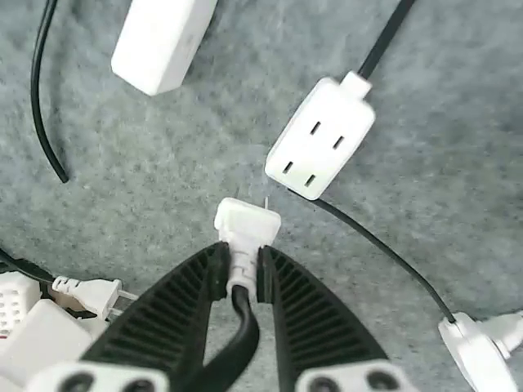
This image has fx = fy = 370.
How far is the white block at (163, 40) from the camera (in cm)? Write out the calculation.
Physical size ≈ 3.2 cm
Endpoints: (123, 25), (195, 52)
Apparent size = √((195 - 123)² + (52 - 25)²) = 77 px
Depth = focal length · physical size / apparent size = 370 · 3.2 / 77 = 15.4 cm
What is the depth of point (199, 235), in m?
0.219
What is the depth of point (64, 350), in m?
0.224
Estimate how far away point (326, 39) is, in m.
0.169
